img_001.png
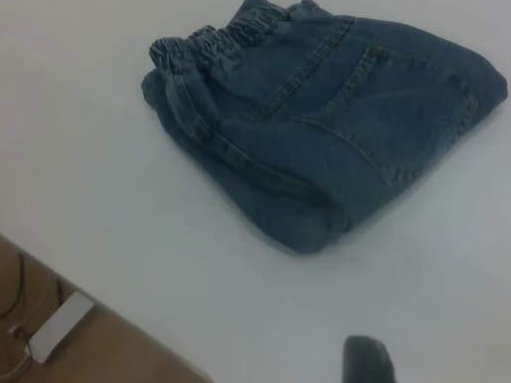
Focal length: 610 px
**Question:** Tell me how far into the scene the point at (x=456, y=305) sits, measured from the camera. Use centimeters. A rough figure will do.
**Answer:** 46cm

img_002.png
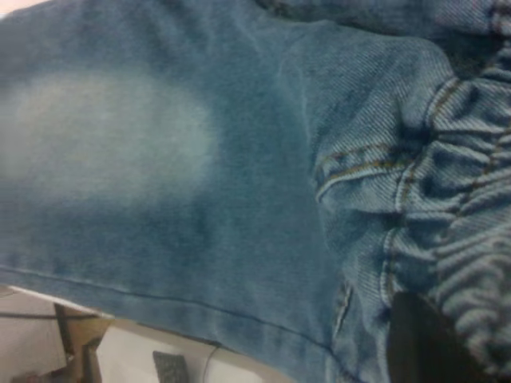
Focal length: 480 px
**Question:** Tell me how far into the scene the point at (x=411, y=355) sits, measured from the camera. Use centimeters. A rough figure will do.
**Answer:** 9cm

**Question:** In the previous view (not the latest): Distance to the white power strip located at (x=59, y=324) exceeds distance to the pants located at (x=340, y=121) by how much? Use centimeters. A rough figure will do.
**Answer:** 100cm

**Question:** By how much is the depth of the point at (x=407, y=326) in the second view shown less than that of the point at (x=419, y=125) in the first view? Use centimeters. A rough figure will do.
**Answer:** 40cm

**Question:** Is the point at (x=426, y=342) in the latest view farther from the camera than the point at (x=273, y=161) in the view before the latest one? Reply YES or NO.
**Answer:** NO

